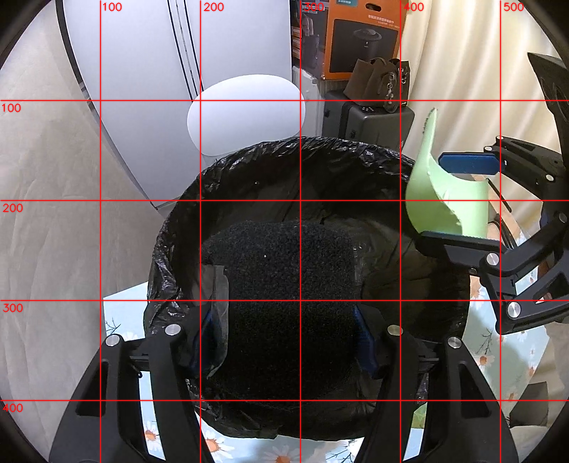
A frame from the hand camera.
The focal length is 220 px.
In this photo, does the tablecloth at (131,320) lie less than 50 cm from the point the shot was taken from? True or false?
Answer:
true
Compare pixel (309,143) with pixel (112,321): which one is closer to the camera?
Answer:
pixel (309,143)
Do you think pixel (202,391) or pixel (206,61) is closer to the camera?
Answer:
pixel (202,391)
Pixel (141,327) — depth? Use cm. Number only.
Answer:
27.1
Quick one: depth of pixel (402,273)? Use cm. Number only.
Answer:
22.0
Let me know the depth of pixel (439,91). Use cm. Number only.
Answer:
63.6
